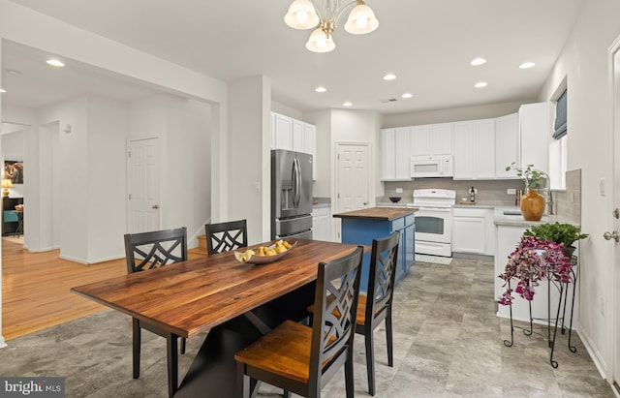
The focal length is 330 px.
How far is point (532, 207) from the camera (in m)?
3.066
